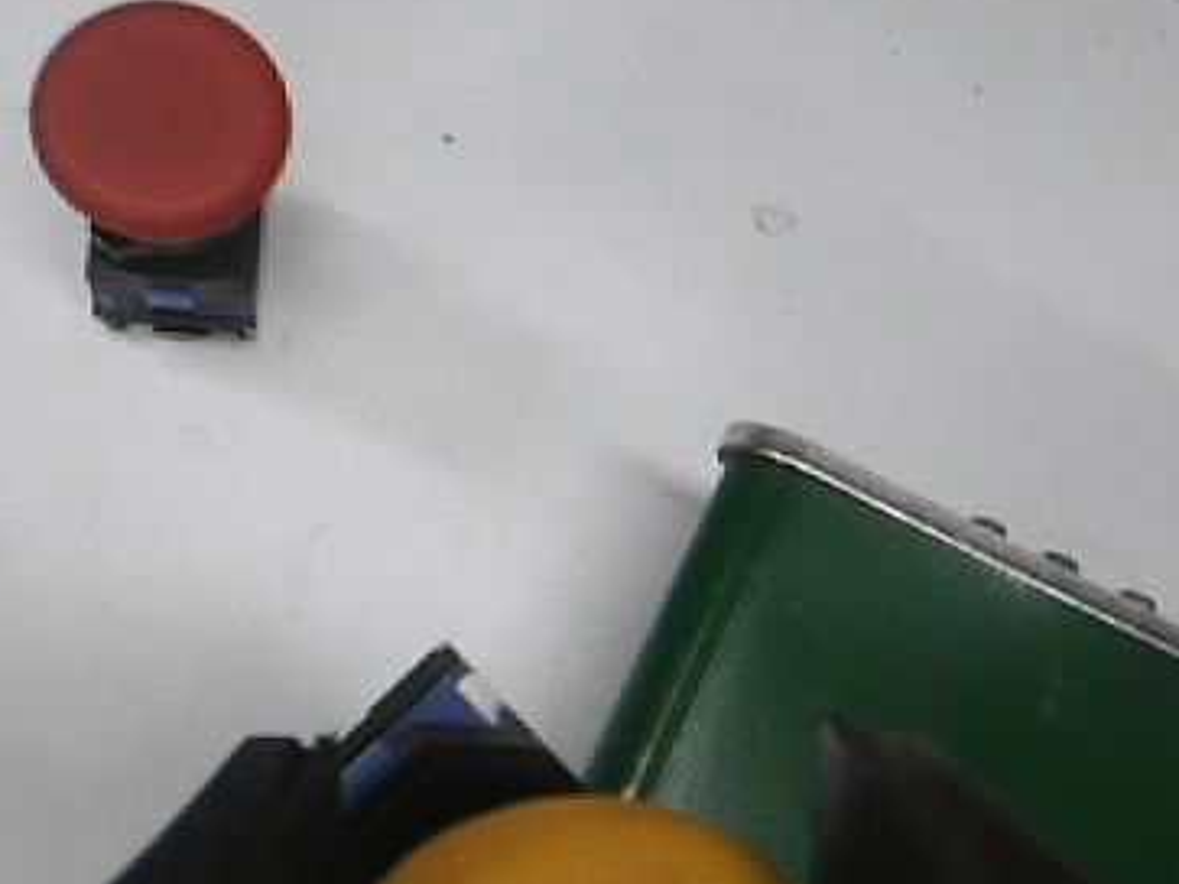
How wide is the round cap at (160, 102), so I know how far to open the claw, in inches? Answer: 1.5 in, roughly.
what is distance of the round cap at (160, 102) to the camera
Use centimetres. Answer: I'd say 24.2 cm.
